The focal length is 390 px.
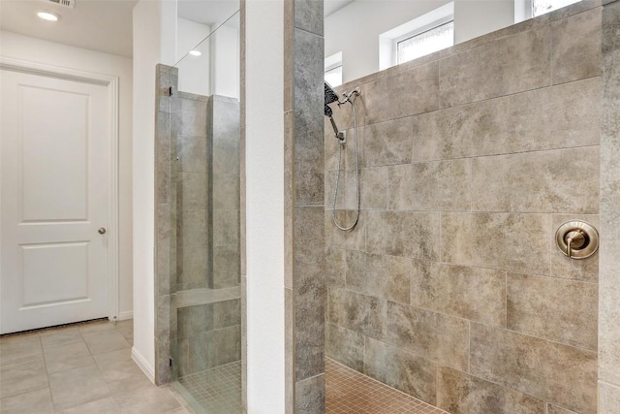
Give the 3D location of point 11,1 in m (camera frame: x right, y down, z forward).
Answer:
(-2.08, -1.43, 2.71)

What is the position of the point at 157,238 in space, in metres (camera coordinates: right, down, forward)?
(-0.92, 0.19, 2.33)

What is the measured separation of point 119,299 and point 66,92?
6.45 feet

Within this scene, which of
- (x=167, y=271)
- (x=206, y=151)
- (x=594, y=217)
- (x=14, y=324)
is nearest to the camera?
(x=594, y=217)

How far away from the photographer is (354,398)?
89.2 inches

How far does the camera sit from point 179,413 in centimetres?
204

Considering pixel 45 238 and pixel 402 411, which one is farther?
pixel 45 238

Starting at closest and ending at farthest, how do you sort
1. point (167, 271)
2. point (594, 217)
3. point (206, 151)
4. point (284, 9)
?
point (284, 9) → point (594, 217) → point (206, 151) → point (167, 271)

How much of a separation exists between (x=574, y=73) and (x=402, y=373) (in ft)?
5.88

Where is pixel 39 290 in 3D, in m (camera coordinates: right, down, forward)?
(-2.38, 0.73, 3.42)

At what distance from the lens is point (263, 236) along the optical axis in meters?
1.43

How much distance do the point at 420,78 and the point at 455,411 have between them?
1.84m

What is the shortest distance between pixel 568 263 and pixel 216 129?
168 cm

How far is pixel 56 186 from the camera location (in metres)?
3.47

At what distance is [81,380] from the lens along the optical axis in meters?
2.42

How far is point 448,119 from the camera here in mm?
2107

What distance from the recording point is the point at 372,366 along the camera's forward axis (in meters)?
2.51

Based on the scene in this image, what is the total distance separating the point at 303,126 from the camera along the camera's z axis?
50.0 inches

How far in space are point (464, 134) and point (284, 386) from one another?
4.97 ft

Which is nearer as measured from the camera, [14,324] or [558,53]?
[558,53]

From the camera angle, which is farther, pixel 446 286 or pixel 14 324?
pixel 14 324

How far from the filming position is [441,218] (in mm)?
2143

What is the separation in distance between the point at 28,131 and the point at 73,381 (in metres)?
2.19
